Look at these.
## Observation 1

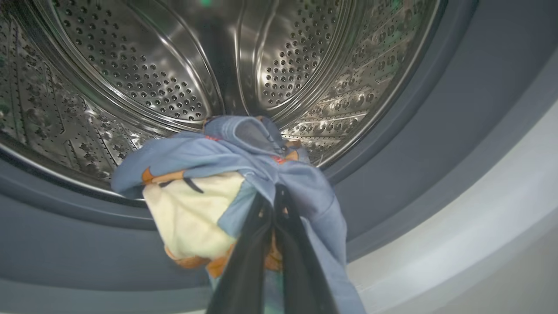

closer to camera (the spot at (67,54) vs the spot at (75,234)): the spot at (75,234)
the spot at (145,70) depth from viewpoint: 0.380 m
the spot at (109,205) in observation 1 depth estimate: 0.165 m
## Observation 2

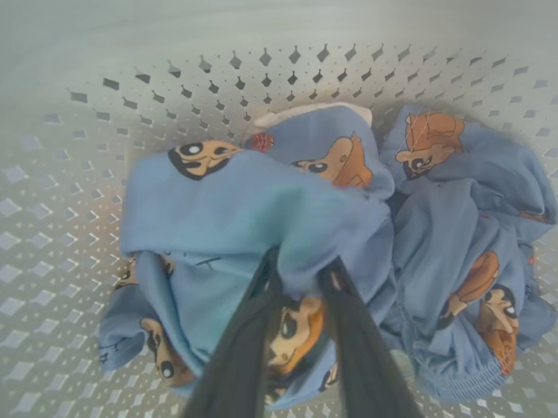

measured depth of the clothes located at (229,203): 0.097 m
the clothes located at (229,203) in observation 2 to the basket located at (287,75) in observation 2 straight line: 0.071 m
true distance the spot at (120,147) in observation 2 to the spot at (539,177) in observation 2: 0.226 m
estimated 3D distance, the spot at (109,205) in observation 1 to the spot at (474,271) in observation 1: 0.285 m
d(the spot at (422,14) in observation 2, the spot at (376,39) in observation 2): 0.019 m
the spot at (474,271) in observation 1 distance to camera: 0.153 m
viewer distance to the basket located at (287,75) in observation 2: 0.130 m
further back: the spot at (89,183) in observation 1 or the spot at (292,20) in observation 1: the spot at (292,20) in observation 1
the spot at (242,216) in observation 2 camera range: 0.094 m
